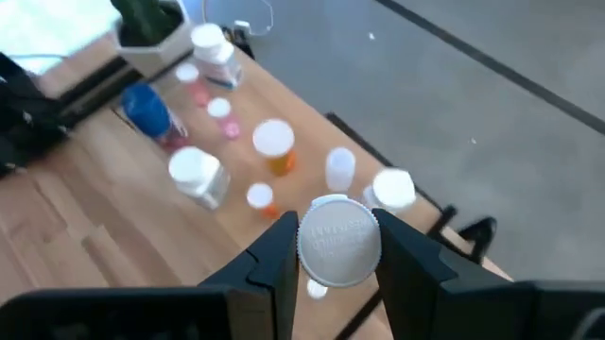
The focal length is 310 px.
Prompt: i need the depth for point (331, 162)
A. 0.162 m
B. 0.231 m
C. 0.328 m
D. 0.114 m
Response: C

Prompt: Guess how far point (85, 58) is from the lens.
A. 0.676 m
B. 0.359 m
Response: A

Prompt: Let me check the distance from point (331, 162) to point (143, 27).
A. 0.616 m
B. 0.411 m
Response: B

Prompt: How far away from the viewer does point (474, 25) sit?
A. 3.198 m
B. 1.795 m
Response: B

